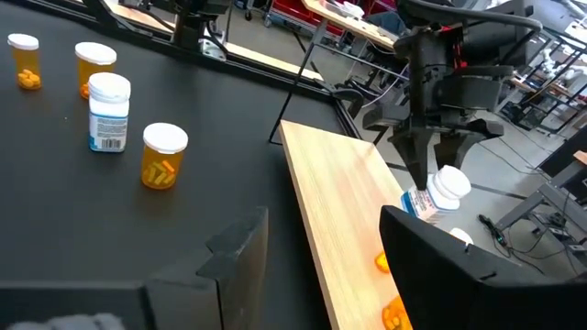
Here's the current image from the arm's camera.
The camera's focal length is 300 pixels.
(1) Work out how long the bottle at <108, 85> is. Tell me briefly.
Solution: The length of the bottle at <108, 85> is about 8.9 centimetres.
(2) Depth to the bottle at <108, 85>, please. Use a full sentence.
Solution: Looking through the camera, the bottle at <108, 85> is about 31.5 centimetres away.
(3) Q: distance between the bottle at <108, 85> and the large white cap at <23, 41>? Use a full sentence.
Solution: In the real scene, the bottle at <108, 85> and the large white cap at <23, 41> are separated by 13.7 centimetres, point to point.
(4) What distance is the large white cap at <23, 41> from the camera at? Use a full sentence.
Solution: From the viewpoint of this photo, the large white cap at <23, 41> is 34.6 centimetres away.
